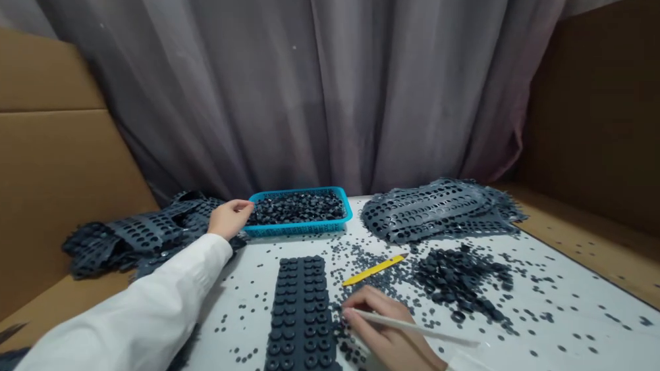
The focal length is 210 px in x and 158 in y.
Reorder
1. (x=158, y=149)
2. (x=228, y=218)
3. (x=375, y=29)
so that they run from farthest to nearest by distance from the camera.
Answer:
(x=158, y=149)
(x=375, y=29)
(x=228, y=218)

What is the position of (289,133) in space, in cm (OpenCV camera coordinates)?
(-10.7, -18.6, 52.2)

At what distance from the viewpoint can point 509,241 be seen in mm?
477

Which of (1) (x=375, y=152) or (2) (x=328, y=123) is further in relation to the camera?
(1) (x=375, y=152)

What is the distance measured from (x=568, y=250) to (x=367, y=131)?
499 mm

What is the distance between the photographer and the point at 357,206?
0.636 meters

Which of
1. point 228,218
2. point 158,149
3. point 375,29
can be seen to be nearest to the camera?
point 228,218

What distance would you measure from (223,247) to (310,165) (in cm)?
34.8

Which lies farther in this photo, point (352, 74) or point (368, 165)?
point (368, 165)

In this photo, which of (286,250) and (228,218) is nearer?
(228,218)

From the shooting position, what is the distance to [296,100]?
459 millimetres

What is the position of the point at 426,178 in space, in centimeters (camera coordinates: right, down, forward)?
(30.4, -3.2, 68.1)

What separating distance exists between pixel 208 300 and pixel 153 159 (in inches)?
21.08

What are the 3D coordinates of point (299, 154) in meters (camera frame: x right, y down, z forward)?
(-0.083, -0.116, 0.555)

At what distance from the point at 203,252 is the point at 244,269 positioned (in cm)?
16.8

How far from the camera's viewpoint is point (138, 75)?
0.409 metres

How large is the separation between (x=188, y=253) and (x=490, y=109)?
766mm

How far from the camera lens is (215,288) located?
39.3 centimetres

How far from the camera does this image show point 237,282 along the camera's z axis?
0.405 m

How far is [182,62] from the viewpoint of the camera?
1.222 ft

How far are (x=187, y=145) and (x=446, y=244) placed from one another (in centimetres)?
70.6

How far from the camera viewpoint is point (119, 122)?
48.7cm

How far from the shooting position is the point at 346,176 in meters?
0.625
